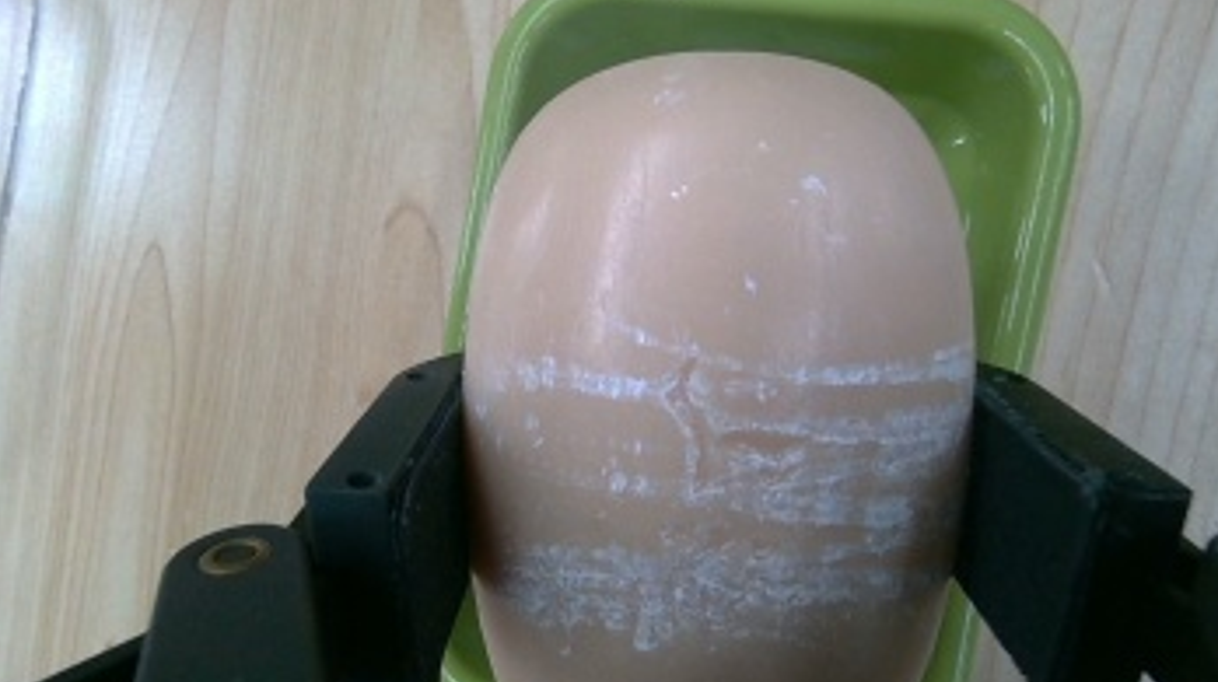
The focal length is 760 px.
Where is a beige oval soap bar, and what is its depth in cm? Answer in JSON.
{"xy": [722, 327], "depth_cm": 7.4}
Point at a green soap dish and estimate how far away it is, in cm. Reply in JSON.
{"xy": [939, 40], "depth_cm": 11.4}
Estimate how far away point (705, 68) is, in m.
0.08
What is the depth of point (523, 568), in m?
0.08
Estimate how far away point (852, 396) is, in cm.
7.6
